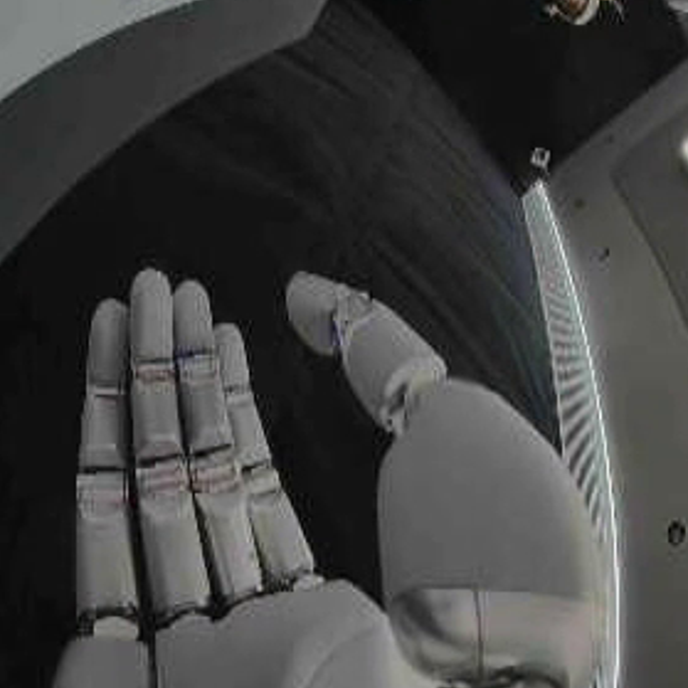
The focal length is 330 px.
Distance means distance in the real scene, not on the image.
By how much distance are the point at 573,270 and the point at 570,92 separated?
1.36 metres

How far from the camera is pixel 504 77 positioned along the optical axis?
7.762ft

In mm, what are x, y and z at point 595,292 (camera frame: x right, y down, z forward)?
(1598, -304, 1772)

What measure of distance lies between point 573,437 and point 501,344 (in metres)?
0.62

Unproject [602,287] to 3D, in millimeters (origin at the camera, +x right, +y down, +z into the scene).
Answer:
(1627, -327, 1730)

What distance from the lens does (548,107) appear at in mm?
2388

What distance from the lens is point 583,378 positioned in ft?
5.25

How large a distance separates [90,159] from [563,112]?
3400mm

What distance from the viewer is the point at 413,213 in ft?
4.23

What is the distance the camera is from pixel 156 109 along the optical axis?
30.8 centimetres

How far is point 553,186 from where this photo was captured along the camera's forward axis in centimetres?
266.3

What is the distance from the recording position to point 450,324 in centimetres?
117.9

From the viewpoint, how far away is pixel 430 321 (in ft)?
3.60

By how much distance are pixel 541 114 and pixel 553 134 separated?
0.676 feet

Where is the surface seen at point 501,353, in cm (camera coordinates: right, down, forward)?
(71.1, 2.4, 140.2)

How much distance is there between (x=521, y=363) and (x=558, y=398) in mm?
430

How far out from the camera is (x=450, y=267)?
133.9 centimetres
